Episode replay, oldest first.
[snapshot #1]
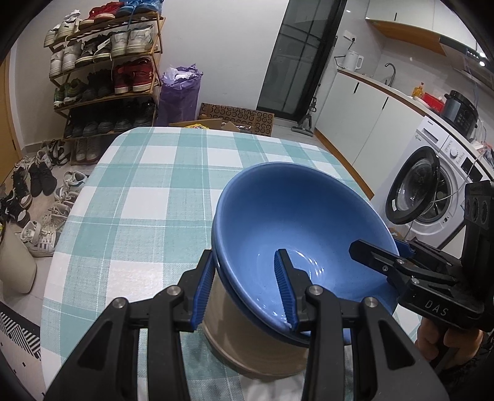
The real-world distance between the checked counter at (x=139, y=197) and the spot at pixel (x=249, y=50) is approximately 1.08 m.
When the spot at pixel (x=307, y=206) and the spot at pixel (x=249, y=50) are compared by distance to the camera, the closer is the spot at pixel (x=307, y=206).
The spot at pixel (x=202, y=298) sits 0.08 m from the camera.
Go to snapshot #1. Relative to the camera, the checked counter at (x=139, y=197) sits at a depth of 0.29 m.
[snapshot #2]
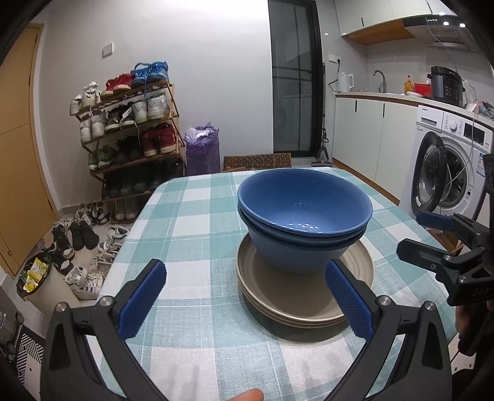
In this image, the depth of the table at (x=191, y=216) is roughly 0.42 m.
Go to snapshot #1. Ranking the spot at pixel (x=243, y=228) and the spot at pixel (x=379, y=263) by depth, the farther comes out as the spot at pixel (x=243, y=228).
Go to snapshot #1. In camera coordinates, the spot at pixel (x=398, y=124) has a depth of 0.95 m.
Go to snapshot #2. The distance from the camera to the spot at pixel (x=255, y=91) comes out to 1.12 m.
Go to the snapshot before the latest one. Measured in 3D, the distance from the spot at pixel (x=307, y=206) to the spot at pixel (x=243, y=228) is 0.08 m.
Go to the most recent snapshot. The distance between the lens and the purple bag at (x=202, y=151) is 0.96 m.
